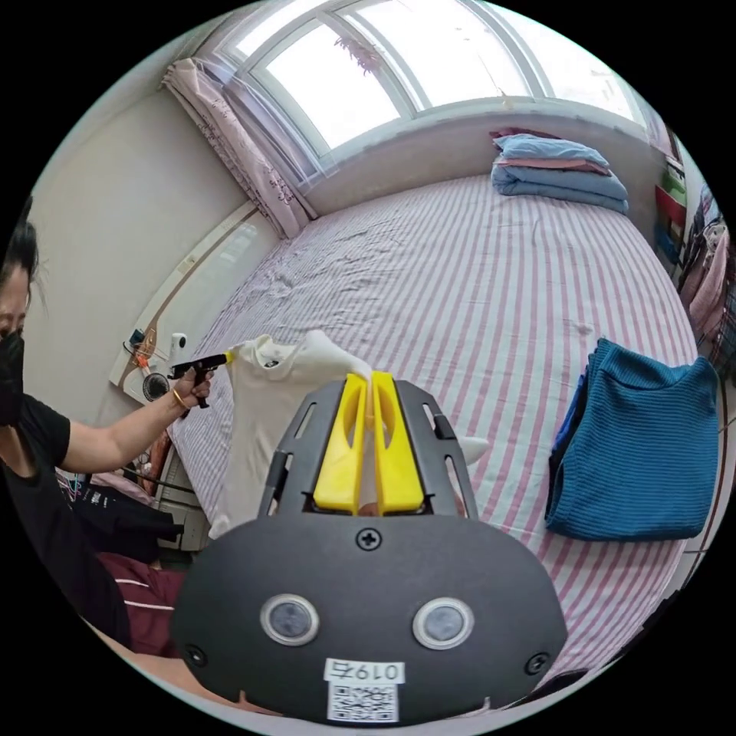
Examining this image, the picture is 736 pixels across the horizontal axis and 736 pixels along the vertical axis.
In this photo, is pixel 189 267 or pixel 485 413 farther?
pixel 189 267

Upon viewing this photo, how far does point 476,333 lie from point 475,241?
35.3 cm

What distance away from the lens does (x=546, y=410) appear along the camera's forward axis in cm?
27.2

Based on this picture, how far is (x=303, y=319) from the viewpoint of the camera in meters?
0.756

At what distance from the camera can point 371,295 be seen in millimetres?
621

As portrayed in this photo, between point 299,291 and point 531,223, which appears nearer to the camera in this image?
point 531,223

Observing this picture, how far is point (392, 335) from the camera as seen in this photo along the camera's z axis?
50.2 centimetres

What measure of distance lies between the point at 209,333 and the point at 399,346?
1.479 m

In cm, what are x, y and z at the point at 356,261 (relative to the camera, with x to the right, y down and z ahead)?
(-4.9, -43.5, 77.6)

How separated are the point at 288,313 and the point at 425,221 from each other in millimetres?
674

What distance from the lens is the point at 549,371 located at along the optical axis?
0.295m

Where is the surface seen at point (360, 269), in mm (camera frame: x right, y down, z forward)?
(-32, -378, 732)

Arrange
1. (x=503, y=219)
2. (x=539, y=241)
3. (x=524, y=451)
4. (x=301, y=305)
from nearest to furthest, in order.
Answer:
(x=524, y=451), (x=539, y=241), (x=503, y=219), (x=301, y=305)

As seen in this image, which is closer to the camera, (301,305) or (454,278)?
(454,278)

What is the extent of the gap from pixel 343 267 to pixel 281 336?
367 mm

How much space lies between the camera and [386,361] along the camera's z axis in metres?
0.475

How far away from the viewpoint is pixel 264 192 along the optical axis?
1.196m

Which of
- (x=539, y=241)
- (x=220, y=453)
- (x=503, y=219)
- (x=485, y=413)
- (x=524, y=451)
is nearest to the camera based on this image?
(x=524, y=451)

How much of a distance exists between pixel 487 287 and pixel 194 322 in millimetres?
1765

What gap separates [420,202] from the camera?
2.802 ft

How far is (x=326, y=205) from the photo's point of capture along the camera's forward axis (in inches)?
56.09

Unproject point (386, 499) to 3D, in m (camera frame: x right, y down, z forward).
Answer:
(0.005, 0.038, 0.059)

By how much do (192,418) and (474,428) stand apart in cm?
122.8
